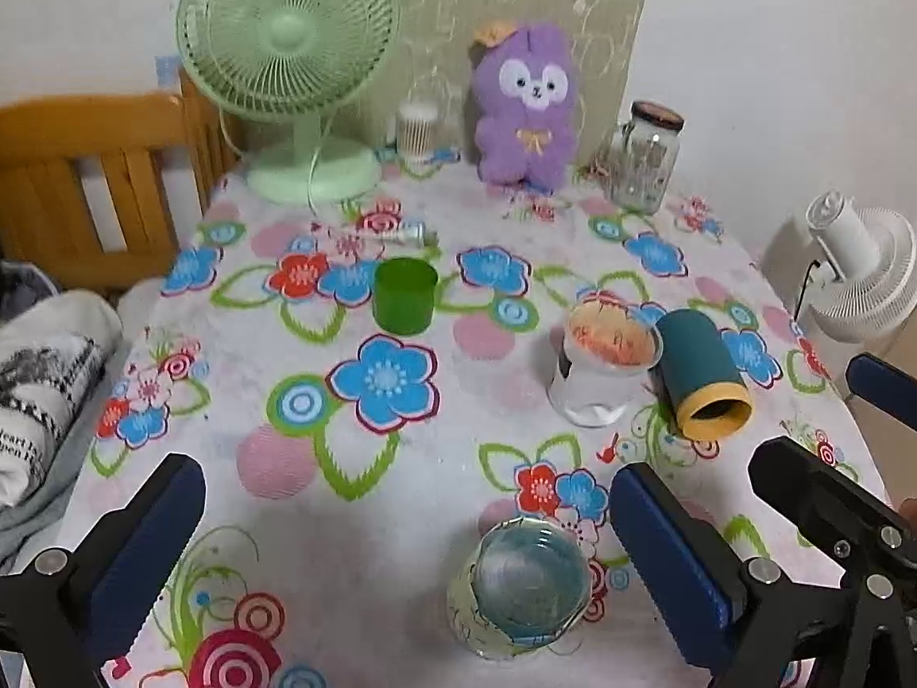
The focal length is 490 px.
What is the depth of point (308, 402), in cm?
35.2
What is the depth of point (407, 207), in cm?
56.0
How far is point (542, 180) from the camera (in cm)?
60.6
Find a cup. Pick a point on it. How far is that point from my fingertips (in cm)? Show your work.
Where the fingertips would meet: pixel (402, 446), depth ≈ 13.1 cm
Cup: pixel (405, 282), depth ≈ 41.2 cm
Ahead = object depth - fingertip depth = 41.2 - 13.1 = 28.1 cm
Right of the fingertips ≈ 0.2 cm
Down from the fingertips ≈ -6.6 cm
Straight-line distance = sqrt(ahead^2 + right^2 + down^2) = sqrt(28.1^2 + 0.2^2 + (-6.6)^2) = 28.9 cm
